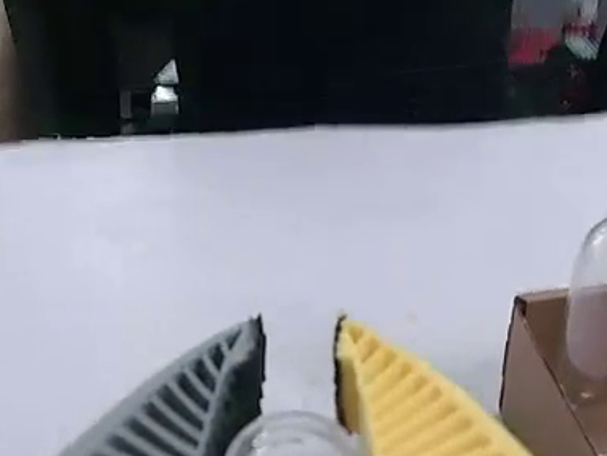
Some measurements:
### depth from camera for point (546, 355)
Give it in cm.
23.1 centimeters

### depth from camera for point (346, 199)
Give it in cm.
35.9 centimeters

### What distance is there between point (575, 432) and point (272, 15) (cm)?
43.9 centimeters

### Does point (47, 199) or point (575, 432) sit farther from the camera?
point (47, 199)

### Can you measure point (564, 296) to point (346, 199) (cm)?
15.0 centimeters

### how much behind point (561, 354) is point (272, 15)
Give it in cm.
34.4 centimeters

